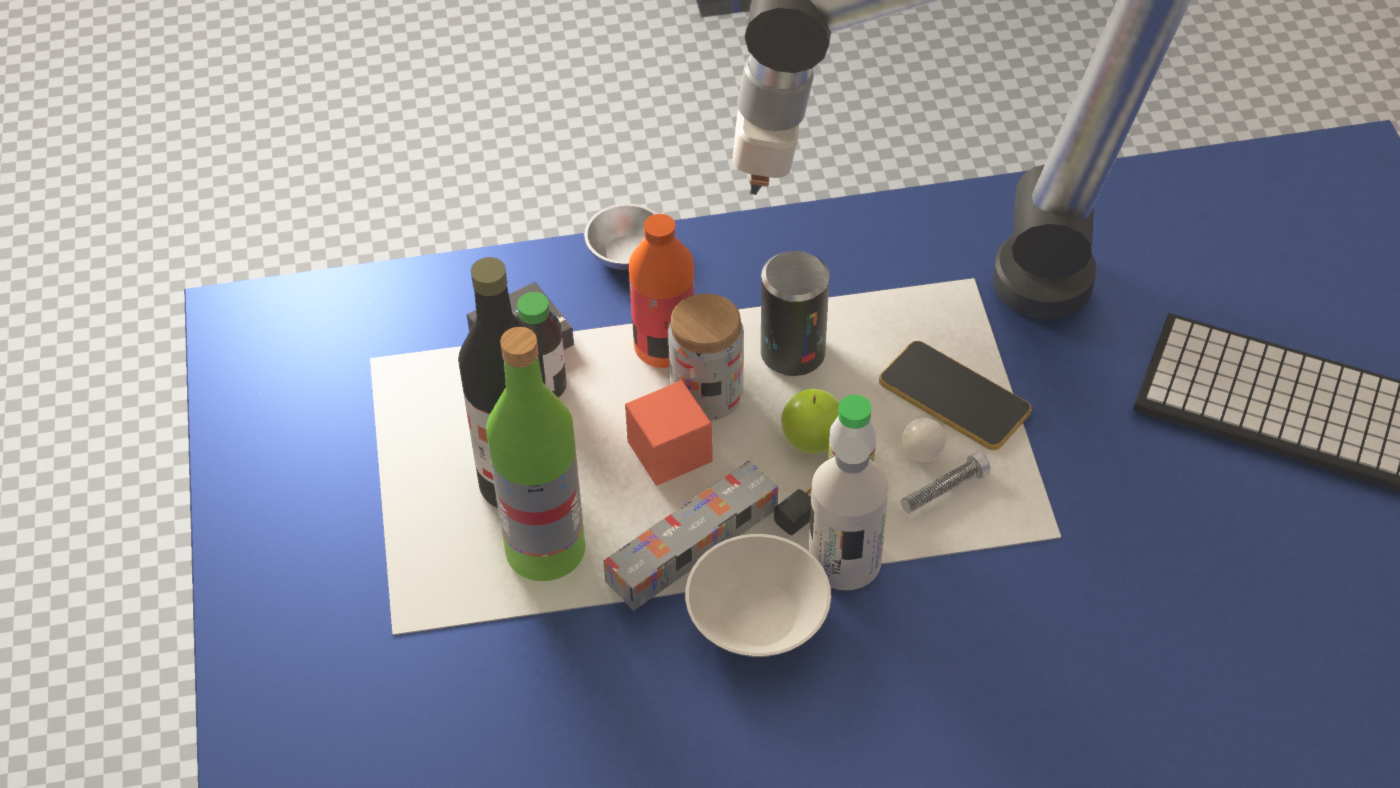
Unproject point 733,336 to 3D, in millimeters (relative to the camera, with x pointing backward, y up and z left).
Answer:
(-1933, 55, -32)

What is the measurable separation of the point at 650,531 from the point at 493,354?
0.233 m

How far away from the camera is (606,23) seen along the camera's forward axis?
3441 millimetres

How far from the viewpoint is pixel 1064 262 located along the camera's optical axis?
203.4cm

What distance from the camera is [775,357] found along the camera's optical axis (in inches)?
79.95

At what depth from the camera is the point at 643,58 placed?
133.23 inches

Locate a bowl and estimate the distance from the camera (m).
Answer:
(758, 595), 1.880 m

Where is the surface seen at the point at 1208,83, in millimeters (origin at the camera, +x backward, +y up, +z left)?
(-3326, 507, -831)

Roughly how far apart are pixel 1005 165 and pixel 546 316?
4.710 feet

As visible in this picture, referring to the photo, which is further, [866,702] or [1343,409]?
[1343,409]

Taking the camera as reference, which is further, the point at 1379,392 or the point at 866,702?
the point at 1379,392

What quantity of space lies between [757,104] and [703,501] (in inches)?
15.21

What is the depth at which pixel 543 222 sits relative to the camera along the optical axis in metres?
3.150

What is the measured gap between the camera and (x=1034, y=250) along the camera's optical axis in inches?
79.81

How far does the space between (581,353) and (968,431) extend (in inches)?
15.73

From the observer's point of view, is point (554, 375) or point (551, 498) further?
point (554, 375)

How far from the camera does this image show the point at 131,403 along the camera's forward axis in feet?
9.628

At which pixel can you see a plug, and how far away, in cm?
(794, 511), 191.2 cm

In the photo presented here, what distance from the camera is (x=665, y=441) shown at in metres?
1.922
